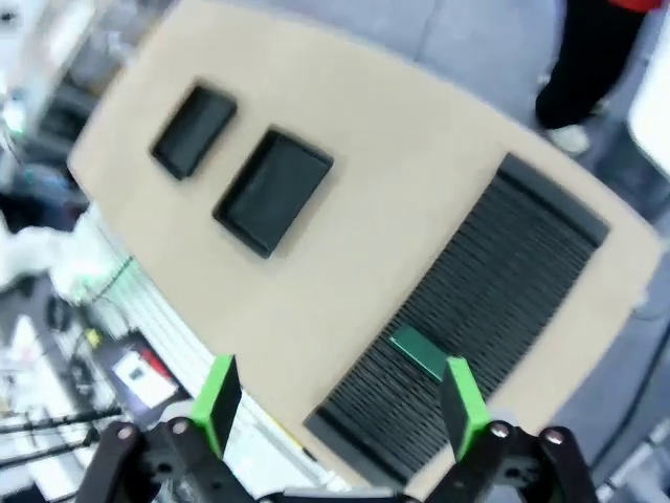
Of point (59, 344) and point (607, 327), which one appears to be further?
point (59, 344)

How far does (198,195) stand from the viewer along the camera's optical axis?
661 millimetres

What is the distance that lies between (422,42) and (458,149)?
1.241m

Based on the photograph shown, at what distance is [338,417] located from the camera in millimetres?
515

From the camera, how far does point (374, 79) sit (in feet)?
1.884

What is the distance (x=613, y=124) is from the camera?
3.878ft

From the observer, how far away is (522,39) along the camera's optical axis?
1302 mm

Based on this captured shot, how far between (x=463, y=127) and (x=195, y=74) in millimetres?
567

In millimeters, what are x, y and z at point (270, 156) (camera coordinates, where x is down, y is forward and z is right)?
(-180, 617, -110)

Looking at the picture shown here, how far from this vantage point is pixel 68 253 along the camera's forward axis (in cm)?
82.3

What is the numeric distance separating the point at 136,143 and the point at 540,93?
51.54 inches

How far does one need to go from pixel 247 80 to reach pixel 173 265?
0.385 m

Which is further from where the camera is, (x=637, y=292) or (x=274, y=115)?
(x=274, y=115)

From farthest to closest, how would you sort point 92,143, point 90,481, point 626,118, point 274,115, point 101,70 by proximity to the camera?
point 101,70, point 626,118, point 92,143, point 274,115, point 90,481

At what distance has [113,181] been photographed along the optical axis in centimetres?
75.1

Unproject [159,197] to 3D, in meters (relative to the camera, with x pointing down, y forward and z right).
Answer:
(-0.130, 0.694, -0.355)

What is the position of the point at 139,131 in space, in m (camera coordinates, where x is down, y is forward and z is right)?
(-0.298, 0.739, -0.446)

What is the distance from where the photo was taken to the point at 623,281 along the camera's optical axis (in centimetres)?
42.7

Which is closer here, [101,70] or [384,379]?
[384,379]

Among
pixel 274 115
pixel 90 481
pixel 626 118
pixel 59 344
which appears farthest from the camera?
pixel 626 118

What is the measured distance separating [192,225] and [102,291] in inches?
18.48

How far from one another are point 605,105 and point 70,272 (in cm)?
203.4

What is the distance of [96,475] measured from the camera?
6.7 centimetres
